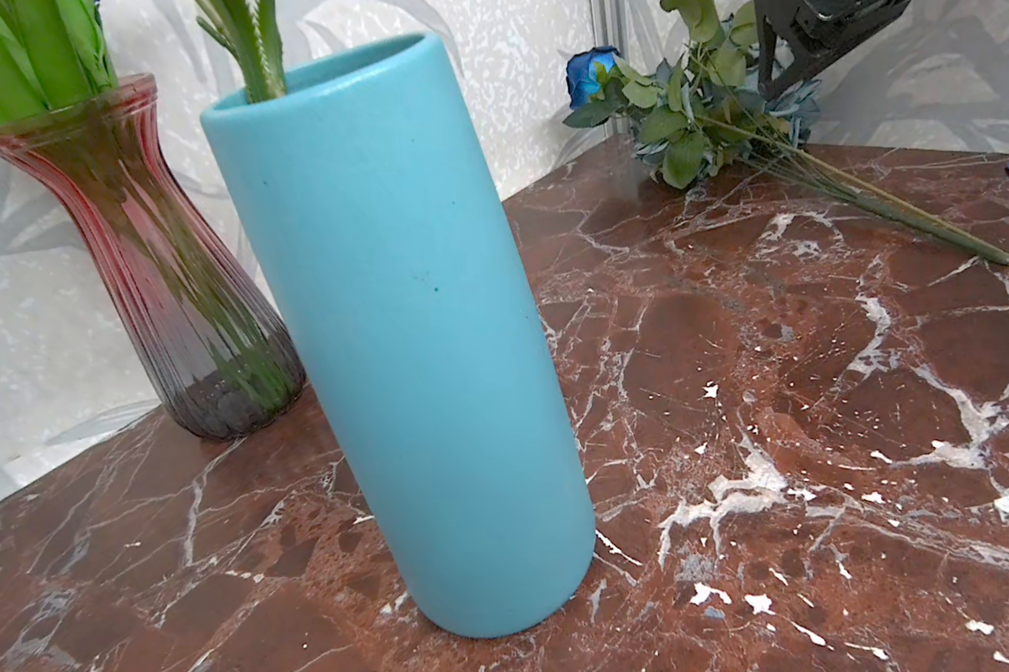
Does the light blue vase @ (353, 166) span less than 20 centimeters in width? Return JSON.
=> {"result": true}
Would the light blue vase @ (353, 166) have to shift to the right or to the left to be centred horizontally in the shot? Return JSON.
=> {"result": "right"}
